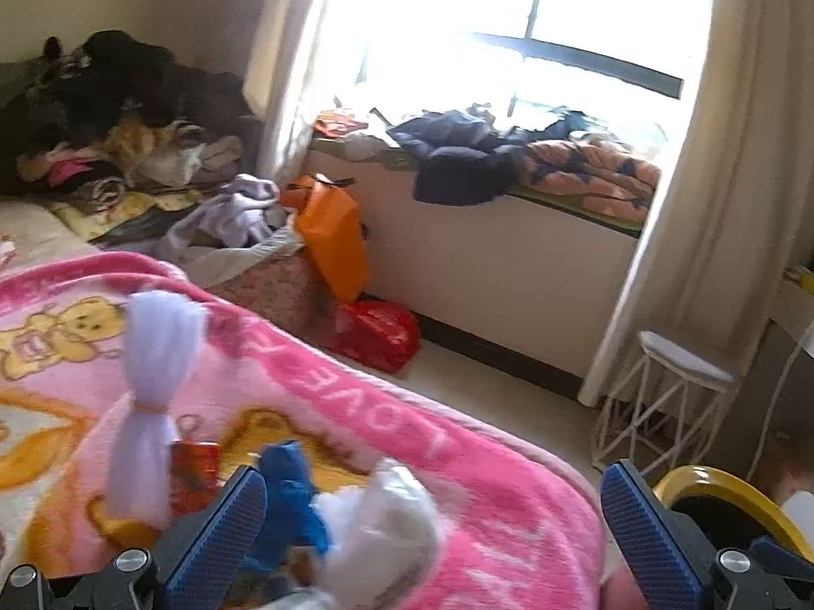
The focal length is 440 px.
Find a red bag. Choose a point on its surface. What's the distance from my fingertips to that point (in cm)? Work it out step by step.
Where the fingertips would meet: pixel (427, 469), depth ≈ 13.1 cm
Red bag: pixel (379, 330), depth ≈ 148.1 cm
Ahead = object depth - fingertip depth = 148.1 - 13.1 = 135.0 cm
Right of the fingertips ≈ -16.7 cm
Down from the fingertips ≈ -12.0 cm
Straight-line distance = √(ahead² + right² + down²) = √(135.0² + (-16.7)² + (-12.0)²) = 136.6 cm
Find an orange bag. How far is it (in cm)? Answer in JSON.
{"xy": [333, 238], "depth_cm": 141.6}
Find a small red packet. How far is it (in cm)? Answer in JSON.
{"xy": [195, 472], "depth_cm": 20.6}
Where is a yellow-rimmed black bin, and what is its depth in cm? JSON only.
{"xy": [733, 493], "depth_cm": 34.5}
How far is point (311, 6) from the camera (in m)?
1.28
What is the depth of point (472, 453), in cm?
38.1
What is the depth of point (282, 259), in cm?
132.2
